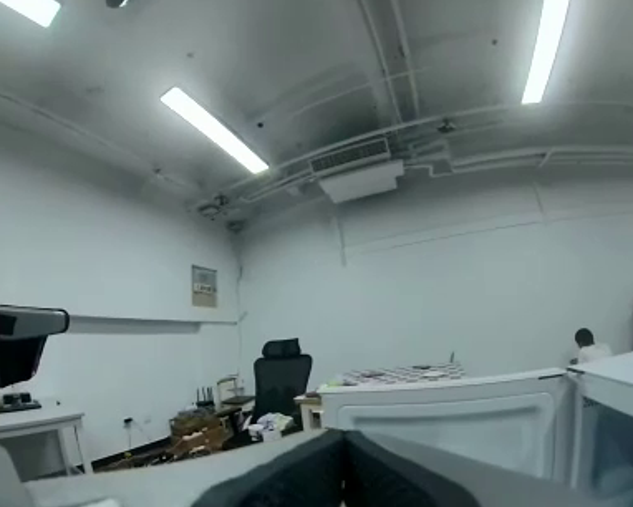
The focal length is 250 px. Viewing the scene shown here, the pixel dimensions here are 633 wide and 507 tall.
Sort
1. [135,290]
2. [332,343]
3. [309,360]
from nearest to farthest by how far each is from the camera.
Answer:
[309,360] → [135,290] → [332,343]

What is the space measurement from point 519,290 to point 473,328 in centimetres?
73.6

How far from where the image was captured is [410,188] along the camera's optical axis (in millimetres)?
3305

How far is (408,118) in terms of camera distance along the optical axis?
2957mm

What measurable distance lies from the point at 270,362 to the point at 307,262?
6.220 feet

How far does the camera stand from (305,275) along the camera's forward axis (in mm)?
3668

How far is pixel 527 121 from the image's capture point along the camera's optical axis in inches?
99.11

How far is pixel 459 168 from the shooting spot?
2649 millimetres

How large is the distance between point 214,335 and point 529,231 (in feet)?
14.880

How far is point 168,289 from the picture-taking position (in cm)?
300.3

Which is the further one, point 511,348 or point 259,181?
point 259,181

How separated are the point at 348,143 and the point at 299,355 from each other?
2.193 m

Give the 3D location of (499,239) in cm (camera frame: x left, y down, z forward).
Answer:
(-221.9, -25.9, 261.1)

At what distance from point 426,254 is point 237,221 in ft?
10.443

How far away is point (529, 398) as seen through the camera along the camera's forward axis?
0.716 ft

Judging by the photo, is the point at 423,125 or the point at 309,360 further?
the point at 423,125

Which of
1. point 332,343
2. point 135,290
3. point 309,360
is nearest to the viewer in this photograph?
point 309,360

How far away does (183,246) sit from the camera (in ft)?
11.048

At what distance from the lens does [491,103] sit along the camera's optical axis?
2.643 m

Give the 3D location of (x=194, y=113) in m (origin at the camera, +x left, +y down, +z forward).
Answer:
(0.989, -1.161, 1.890)

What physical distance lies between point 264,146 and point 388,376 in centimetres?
307.3

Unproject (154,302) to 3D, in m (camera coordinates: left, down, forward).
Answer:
(2.002, 0.525, 2.785)
